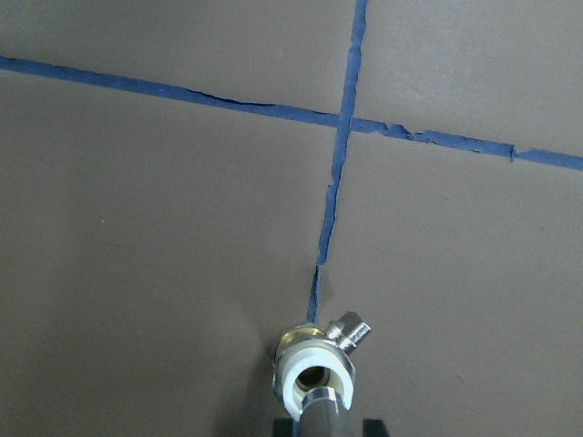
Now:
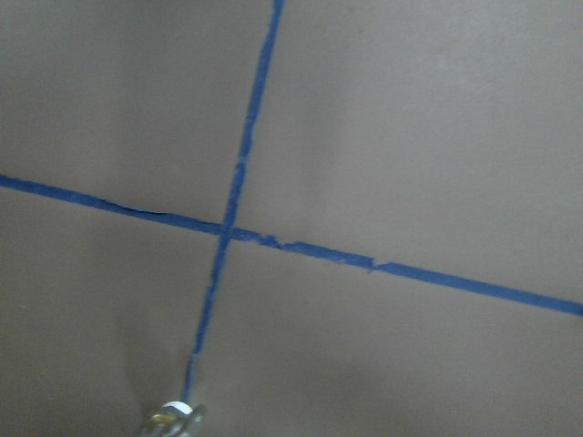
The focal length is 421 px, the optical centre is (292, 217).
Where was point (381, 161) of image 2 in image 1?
[510, 40]
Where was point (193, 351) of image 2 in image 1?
[318, 263]
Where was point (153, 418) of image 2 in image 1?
[286, 336]
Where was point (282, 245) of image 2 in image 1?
[411, 135]
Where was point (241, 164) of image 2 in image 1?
[358, 47]
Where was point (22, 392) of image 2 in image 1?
[105, 329]
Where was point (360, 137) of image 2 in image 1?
[485, 15]
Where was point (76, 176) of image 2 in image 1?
[164, 66]
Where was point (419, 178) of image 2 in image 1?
[552, 58]
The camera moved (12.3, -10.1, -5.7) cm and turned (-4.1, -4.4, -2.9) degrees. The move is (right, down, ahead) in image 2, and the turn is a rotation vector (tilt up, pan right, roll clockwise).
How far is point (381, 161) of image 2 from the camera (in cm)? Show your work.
In image 1: (510, 40)
Lens distortion: small
With the camera's turn undone = (510, 40) rotated by (4.1, 4.4, 2.9) degrees = (572, 7)
Disparity in x = 572 − 381 = 191 px
Pixels from centre = 572 − 292 = 280 px
Depth = (focal length × move right − pixels from centre × move ahead) / disparity = (421 × 12.3 − 280 × (-5.7)) / 191 = (5178.3 − (-1596)) / 191 = 6774.3 / 191 = 35.5 cm
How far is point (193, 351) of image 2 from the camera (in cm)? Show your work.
In image 1: (318, 263)
Lens distortion: small
With the camera's turn undone = (318, 263) rotated by (4.1, 4.4, 2.9) degrees = (349, 235)
Disparity in x = 349 − 193 = 156 px
Pixels from centre = 349 − 292 = 57 px
Depth = (focal length × move right − pixels from centre × move ahead) / disparity = (421 × 12.3 − 57 × (-5.7)) / 156 = (5178.3 − (-324.9)) / 156 = 5503.2 / 156 = 35.3 cm
